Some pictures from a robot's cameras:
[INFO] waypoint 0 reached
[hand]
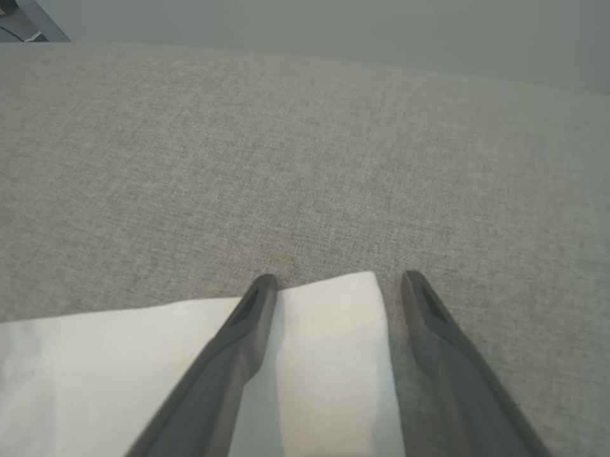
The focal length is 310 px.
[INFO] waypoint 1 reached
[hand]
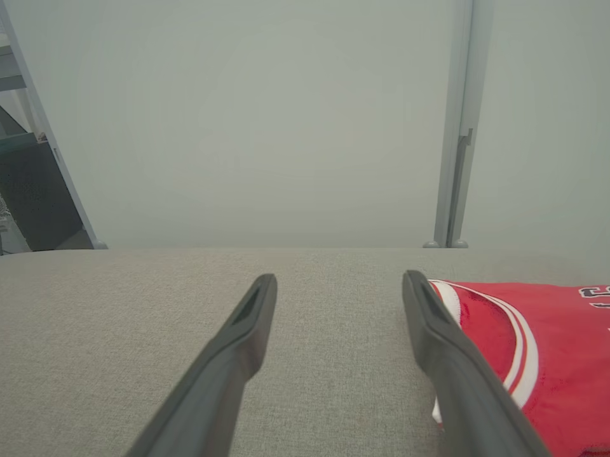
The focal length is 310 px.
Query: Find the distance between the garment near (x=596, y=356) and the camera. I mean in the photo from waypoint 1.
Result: Its depth is about 7.4 inches.
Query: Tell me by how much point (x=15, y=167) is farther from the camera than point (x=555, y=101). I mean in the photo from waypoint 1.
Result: Roughly 27.5 inches.
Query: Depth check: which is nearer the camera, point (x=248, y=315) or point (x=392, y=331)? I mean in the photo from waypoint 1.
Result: The closer one is point (x=248, y=315).
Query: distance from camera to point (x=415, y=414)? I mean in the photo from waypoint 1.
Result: It's 8.6 inches away.
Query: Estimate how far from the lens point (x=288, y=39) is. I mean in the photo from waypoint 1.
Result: About 26.2 inches from the camera.
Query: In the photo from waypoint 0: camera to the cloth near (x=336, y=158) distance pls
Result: Approximately 5.4 inches.
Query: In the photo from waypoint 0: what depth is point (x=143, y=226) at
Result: Roughly 5.2 inches from the viewpoint.
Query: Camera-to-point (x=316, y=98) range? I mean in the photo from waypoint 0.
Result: About 6.4 inches from the camera.
